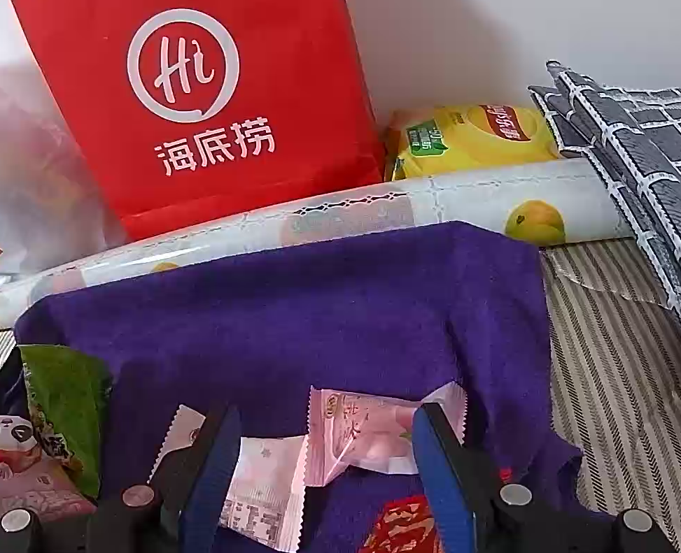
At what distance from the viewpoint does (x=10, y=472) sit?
0.148 meters

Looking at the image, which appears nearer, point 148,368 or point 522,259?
point 522,259

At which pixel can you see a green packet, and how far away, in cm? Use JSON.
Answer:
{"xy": [64, 405], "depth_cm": 19.3}

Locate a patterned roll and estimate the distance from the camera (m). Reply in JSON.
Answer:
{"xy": [403, 216], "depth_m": 0.253}

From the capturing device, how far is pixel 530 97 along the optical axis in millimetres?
350

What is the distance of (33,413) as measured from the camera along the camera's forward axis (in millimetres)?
183

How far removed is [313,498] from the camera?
0.538ft

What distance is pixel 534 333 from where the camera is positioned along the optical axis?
192mm

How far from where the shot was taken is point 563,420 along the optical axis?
17.3cm

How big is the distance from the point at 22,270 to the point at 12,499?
255 millimetres

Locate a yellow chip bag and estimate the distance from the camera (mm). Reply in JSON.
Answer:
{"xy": [473, 136], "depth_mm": 307}

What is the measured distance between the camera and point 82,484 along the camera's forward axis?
7.12 inches

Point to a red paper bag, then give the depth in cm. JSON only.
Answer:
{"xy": [208, 83], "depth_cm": 25.5}

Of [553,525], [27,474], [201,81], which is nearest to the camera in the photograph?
[553,525]

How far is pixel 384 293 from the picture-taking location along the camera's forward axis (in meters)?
0.248

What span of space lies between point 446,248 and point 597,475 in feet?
0.474

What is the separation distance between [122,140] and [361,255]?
20.2 centimetres

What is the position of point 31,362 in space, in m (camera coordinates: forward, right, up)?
(0.187, -0.168, -0.044)

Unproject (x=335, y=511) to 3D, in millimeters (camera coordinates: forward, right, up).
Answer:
(158, -1, -96)

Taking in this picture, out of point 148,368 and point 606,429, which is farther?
point 148,368

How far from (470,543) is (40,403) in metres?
0.220
